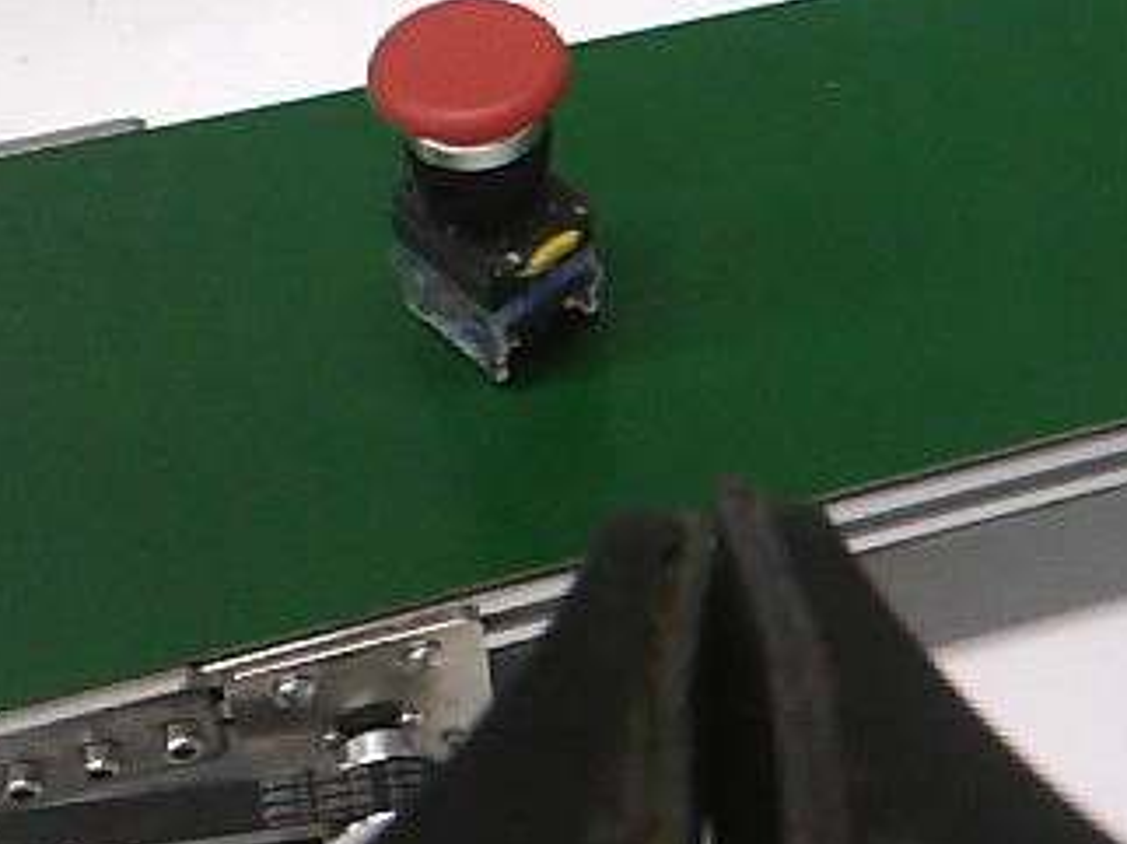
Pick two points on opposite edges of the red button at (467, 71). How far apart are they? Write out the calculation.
Physical size ≈ 3.6 cm
Endpoints: (369, 71), (565, 71)
Size in pixels = 565 - 369 = 196 px
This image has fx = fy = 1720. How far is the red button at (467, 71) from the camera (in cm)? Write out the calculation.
Depth = focal length * physical size / size in pixels = 1720 * 3.6 / 196 = 31.6 cm
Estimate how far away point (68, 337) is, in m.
0.380
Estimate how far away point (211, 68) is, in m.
0.538
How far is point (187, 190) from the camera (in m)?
0.409
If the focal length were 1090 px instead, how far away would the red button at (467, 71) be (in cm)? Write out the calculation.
Depth = focal length * physical size / size in pixels = 1090 * 3.6 / 196 = 20.0 cm
